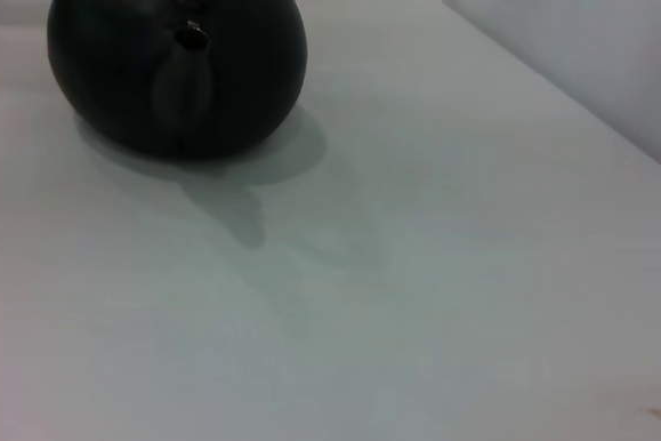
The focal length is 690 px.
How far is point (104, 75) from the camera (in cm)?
31.6
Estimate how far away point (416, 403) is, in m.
0.250
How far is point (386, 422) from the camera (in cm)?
24.1
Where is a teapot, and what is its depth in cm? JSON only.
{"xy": [177, 79], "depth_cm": 27.6}
